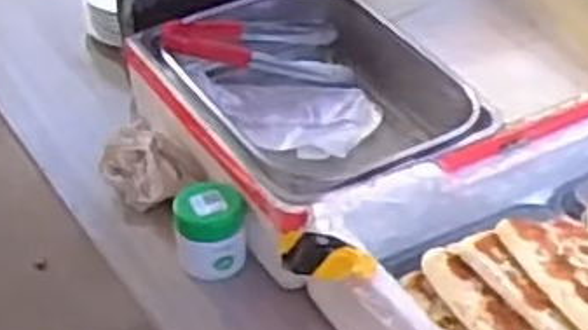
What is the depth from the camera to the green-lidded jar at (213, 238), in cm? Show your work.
Opposite edges: (209, 182), (209, 283)
Physical span across the view: about 10.9 cm
Span in the image = 283 - 182 = 101 px
Focal length: about 1080 px
Depth = focal length * physical span / span in the image = 1080 * 10.9 / 101 = 116.6 cm
